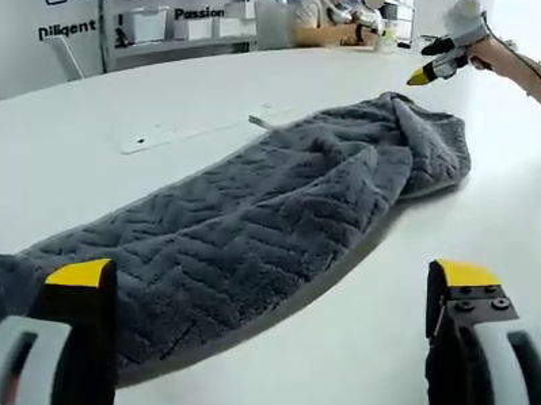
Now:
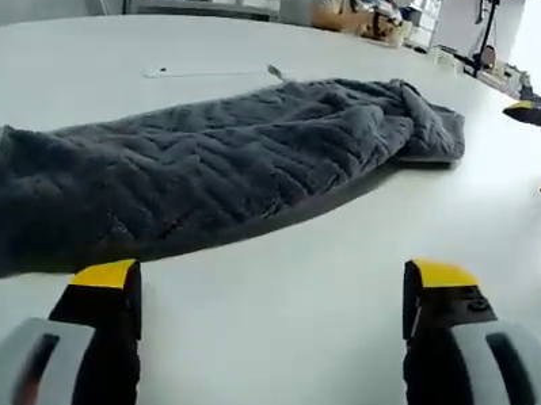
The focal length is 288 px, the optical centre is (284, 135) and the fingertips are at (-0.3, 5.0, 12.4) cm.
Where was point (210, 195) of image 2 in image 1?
[202, 311]
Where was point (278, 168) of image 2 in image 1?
[268, 264]
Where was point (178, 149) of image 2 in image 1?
[161, 260]
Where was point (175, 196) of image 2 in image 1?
[166, 319]
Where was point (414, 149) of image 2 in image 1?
[417, 184]
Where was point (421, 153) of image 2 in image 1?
[425, 186]
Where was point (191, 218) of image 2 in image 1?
[188, 337]
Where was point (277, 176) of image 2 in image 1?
[268, 274]
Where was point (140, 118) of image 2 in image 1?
[123, 213]
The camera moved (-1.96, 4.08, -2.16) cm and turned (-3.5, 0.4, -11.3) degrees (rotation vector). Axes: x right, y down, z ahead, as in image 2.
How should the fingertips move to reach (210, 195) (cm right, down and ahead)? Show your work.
In image 1: (202, 311)
Lens distortion: too large to triangulate
Depth ≈ 15.1 cm
Right of the camera ≈ -4.0 cm
Down from the camera ≈ 3.3 cm
Offset = (right, down, depth) - fingertips = (-4.0, 3.3, 15.1) - (-0.3, 5.0, 12.4) = (-3.7, -1.7, 2.7) cm
Would the fingertips close on that exact spot? no
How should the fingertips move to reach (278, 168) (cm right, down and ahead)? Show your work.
In image 1: (268, 264)
Lens distortion: too large to triangulate
Depth ≈ 17.8 cm
Right of the camera = (x - centre x) × depth / focal length = (278 - 284) × 17.8 / 288 = -0.4 cm
Down from the camera = (y - centre y) × depth / focal length = (168 - 135) × 17.8 / 288 = 2.0 cm
Offset = (right, down, depth) - fingertips = (-0.4, 2.0, 17.8) - (-0.3, 5.0, 12.4) = (-0.1, -3.0, 5.4) cm
Would the fingertips close on that exact spot? no
